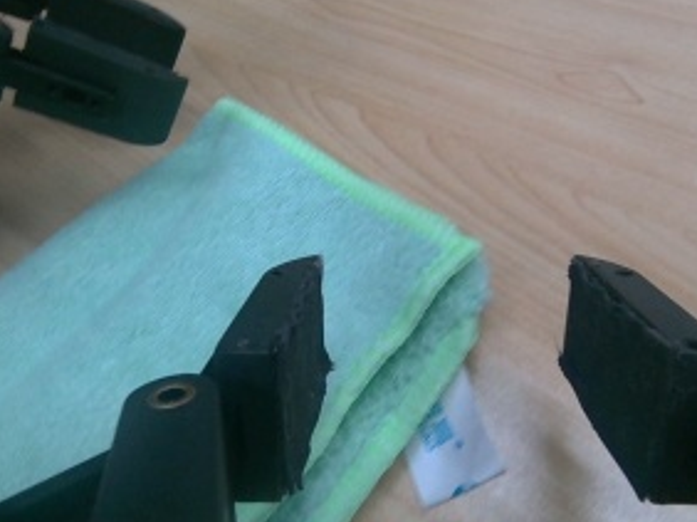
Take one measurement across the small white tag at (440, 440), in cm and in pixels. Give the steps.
Real span ≈ 1.9 cm
Edges: (405, 454), (481, 424)
Span in the image = √((481 - 405)² + (454 - 424)²) = 82 px
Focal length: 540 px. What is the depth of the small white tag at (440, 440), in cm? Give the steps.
Distance = focal length · real span / span in the image = 540 · 1.9 / 82 = 12.5 cm
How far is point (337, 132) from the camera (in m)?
0.192
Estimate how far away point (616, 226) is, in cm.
15.6
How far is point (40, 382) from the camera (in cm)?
14.2
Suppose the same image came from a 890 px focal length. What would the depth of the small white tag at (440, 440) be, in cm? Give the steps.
Distance = focal length · real span / span in the image = 890 · 1.9 / 82 = 20.6 cm
